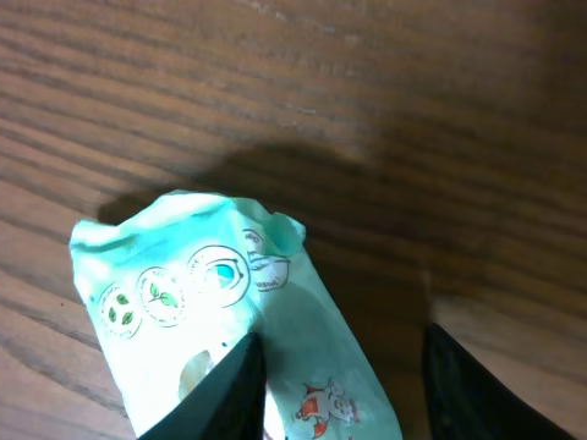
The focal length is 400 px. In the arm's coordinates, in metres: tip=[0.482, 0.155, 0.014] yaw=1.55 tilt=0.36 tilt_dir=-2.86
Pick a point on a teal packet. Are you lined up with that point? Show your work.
Teal packet: at (225, 319)
Spot straight below the gripper: (330, 362)
Error right in the image ≈ -0.026 m
Error up in the image ≈ 0.010 m
Image right, in the arm's axes = (cos(yaw), sin(yaw)) = (cos(1.55), sin(1.55)) = (0.021, 1.000)
Image up, in the arm's axes = (-sin(yaw), cos(yaw)) = (-1.000, 0.021)
Move = error right × image right + error up × image up = -0.026 × (0.021, 1.000) + 0.010 × (-1.000, 0.021) = (-0.011, -0.026) m
New position = tip + move = (0.482, 0.155) + (-0.011, -0.026) = (0.471, 0.129) m
Length of the move = √((-0.011)² + (-0.026)²) = 0.028 m
Lined up (within 0.02 m)? 0.028 ≥ 0.02, so no
